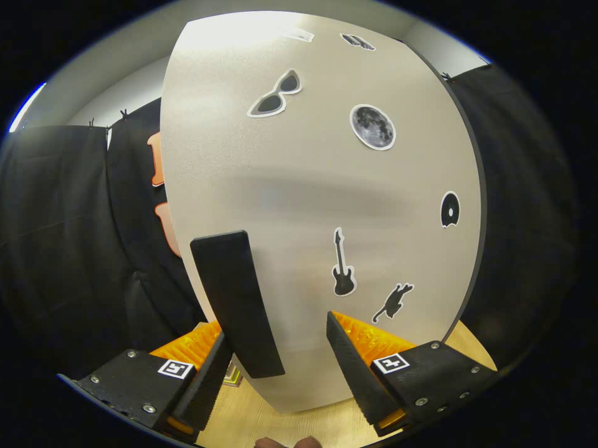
1. Tell me how far it is between pixel (x=151, y=234) and pixel (x=161, y=214). Measure in mm. Digits only.
122
2. Can you estimate how far pixel (x=138, y=150) is from pixel (x=129, y=117) (mm)? Digits only.
315
3. If I drew a straight line from pixel (x=162, y=245) to pixel (x=146, y=221), how long would it be (mm)? Digits only.
146
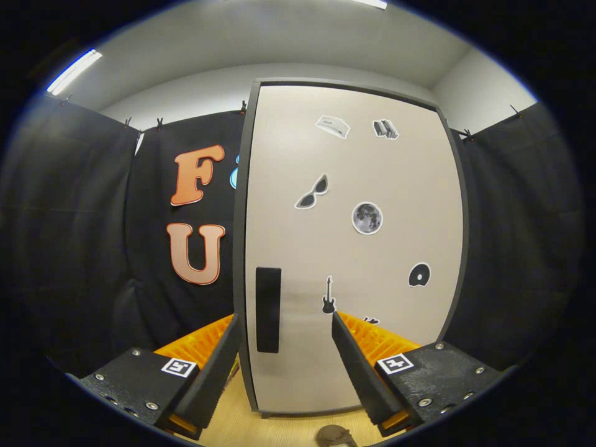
4. Tell me how far it is between the shut shoe cabinet door seen at (x=353, y=248) and the matt black handle seen at (x=267, y=310). Measure in mm. Digits only.
141
5. Can you estimate how far pixel (x=328, y=177) is from pixel (x=329, y=226) (mm)? Digits only.
73
6. If I drew a straight line from pixel (x=320, y=122) to pixel (x=197, y=193), how long would it be (mm)? Digits only.
707
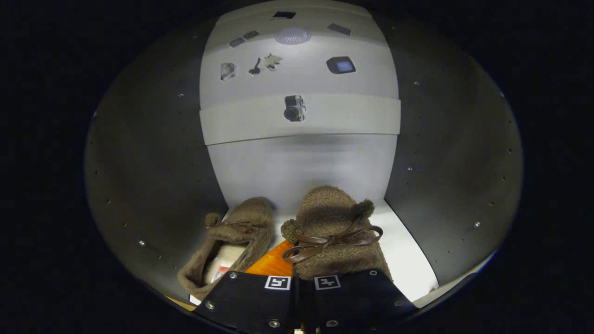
7. Tell me how far it is between pixel (x=199, y=191) and the pale back panel seen at (x=301, y=162). Measure in mm. Digits only.
173
8. Can you estimate how far pixel (x=344, y=119) is from the shelves seen at (x=371, y=116) (mm)? Digits only.
47
9. If I drew a straight line from pixel (x=326, y=156) to pixel (x=424, y=185), how long would it be (mm)? Digits only.
162
